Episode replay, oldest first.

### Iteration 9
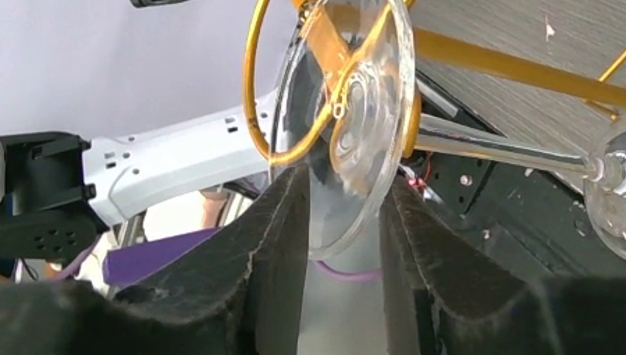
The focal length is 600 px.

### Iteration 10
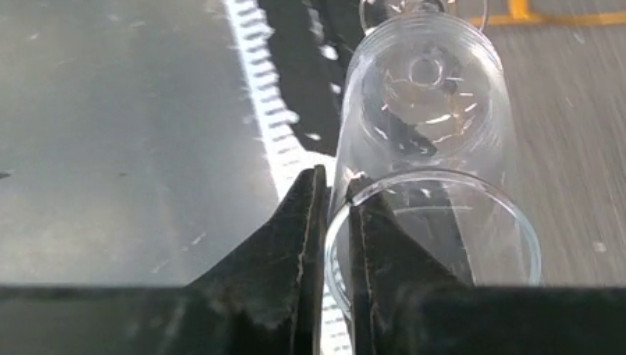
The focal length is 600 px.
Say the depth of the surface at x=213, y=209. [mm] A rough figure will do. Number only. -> 512
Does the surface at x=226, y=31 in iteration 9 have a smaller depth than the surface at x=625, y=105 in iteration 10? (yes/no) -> no
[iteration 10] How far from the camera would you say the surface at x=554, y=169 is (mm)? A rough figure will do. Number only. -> 449
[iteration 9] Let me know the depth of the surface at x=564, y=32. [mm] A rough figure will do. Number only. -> 482
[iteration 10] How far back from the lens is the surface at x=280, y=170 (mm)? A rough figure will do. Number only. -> 498
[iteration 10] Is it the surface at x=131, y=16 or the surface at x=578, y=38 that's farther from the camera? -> surface at x=131, y=16
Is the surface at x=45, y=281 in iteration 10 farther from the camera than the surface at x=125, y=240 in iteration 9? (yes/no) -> no
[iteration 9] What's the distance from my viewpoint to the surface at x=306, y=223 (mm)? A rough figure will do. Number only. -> 154
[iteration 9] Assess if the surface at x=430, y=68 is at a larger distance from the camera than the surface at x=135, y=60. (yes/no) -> no
